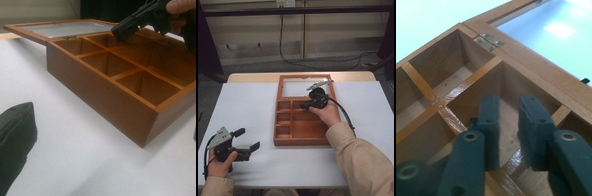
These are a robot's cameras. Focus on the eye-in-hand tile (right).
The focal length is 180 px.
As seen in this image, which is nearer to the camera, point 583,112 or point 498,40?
point 583,112

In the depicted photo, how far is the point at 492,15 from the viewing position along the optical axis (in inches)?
7.22

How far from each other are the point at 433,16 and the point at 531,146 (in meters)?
0.272

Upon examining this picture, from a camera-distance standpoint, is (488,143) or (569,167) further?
(488,143)

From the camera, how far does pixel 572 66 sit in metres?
0.192

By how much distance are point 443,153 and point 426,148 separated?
19mm

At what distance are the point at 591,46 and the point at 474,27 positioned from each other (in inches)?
5.28

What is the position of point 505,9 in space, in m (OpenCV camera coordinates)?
(0.013, -0.095, 0.190)

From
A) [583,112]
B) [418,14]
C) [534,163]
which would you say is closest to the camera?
[534,163]

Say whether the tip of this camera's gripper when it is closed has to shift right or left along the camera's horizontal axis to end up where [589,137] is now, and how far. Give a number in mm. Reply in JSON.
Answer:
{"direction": "right", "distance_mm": 52}

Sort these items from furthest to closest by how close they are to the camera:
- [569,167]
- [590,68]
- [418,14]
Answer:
[418,14] > [590,68] > [569,167]

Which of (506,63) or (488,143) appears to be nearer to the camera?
(488,143)

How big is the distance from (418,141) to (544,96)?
0.096 metres

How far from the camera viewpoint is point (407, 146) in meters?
0.124

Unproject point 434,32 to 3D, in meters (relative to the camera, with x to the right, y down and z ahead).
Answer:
(-0.085, -0.095, 0.254)

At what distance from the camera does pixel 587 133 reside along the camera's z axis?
0.112 m

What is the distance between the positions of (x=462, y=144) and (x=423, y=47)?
126 millimetres

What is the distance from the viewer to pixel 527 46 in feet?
0.706

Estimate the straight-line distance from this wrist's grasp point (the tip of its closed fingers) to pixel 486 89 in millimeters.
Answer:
41

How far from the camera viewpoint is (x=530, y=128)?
0.249 ft

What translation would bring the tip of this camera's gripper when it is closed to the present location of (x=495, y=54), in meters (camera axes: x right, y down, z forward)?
(-0.006, -0.041, 0.032)

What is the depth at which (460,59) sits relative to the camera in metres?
0.196

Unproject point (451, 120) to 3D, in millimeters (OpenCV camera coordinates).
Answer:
(-28, 15, 119)

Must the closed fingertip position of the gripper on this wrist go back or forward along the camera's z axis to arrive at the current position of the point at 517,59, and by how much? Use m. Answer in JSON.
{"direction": "forward", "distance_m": 0.027}

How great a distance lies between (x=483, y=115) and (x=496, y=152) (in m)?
0.017

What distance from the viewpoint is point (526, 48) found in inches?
5.88

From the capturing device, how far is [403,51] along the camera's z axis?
0.242 metres
